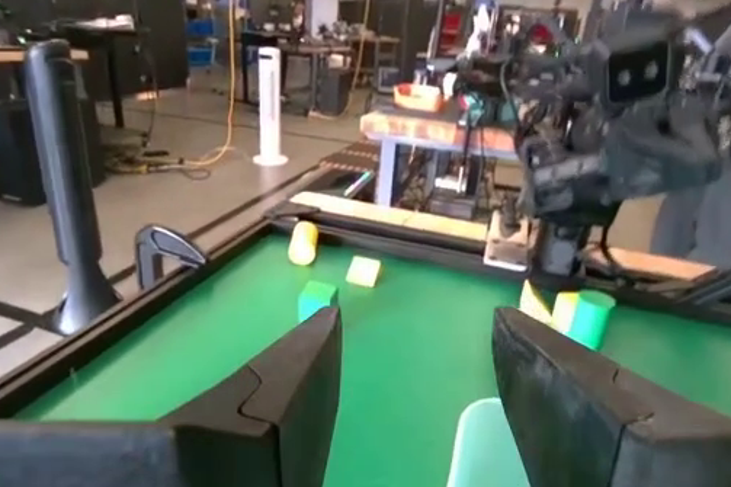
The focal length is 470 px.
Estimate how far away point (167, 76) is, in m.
4.308
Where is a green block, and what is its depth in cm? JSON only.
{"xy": [320, 294], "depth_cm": 43.8}
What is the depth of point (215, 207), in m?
2.990
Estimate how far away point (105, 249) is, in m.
2.339
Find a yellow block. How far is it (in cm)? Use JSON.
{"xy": [365, 266], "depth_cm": 52.9}
